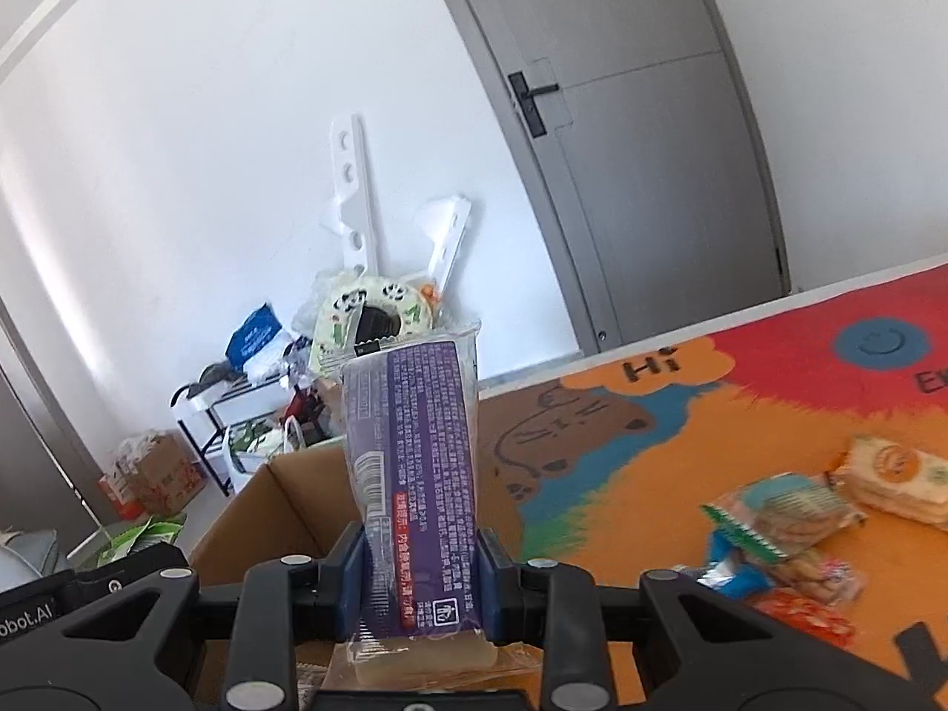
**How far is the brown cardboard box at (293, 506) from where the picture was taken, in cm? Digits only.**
36.5

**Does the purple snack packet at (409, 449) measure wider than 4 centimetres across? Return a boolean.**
False

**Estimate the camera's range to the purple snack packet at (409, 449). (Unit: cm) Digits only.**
13.7

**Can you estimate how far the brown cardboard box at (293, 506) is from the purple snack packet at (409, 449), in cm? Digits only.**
24.9

